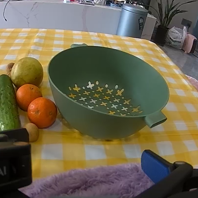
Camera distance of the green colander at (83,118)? 0.235 m
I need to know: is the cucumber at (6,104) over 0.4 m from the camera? No
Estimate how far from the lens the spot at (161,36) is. 2.002 m
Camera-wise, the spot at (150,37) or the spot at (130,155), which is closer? The spot at (130,155)
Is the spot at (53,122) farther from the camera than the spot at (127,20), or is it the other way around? The spot at (127,20)
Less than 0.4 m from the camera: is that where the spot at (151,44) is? No
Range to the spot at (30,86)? 0.295 m
